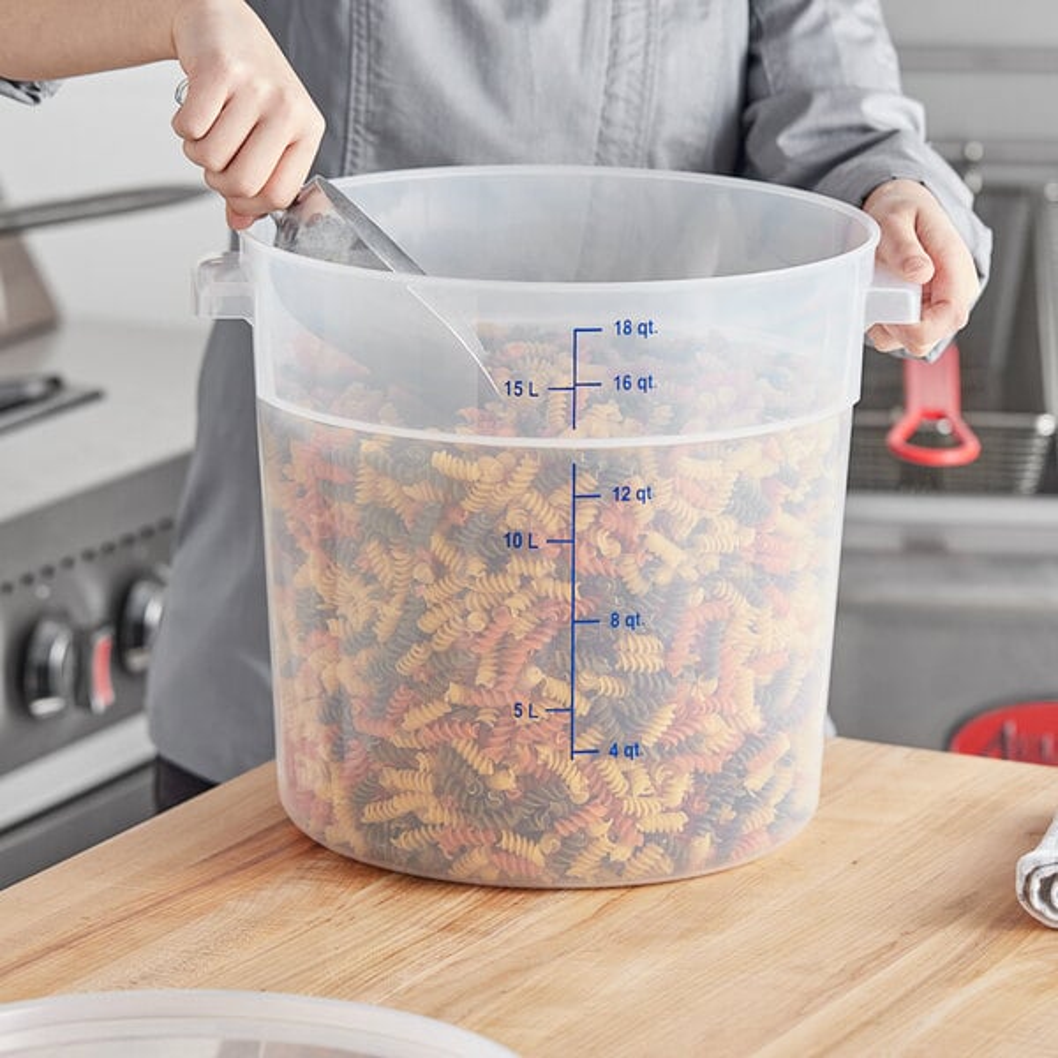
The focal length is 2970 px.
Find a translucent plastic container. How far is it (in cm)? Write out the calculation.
Location: (559, 517)
Edge pixels: (506, 882), (607, 173)
Apparent size = sqrt((607 - 506)**2 + (882 - 173)**2) = 716 px
Actual size ~ 36.7 cm
Depth = focal length * actual size / apparent size = 2970 * 36.7 / 716 = 152.2 cm
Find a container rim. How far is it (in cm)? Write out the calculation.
Location: (582, 286)
Edge pixels: (238, 233), (879, 228)
Apparent size = sqrt((879 - 238)**2 + (233 - 228)**2) = 641 px
Actual size ~ 33.9 cm
Depth = focal length * actual size / apparent size = 2970 * 33.9 / 641 = 157.1 cm
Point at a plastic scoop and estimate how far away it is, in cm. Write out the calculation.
Location: (350, 244)
Edge pixels: (173, 96), (498, 388)
Apparent size = sqrt((498 - 173)**2 + (388 - 96)**2) = 437 px
Actual size ~ 22.6 cm
Depth = focal length * actual size / apparent size = 2970 * 22.6 / 437 = 153.6 cm
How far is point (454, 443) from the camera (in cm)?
148.2
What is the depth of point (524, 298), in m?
1.45
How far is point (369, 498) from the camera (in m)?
1.51
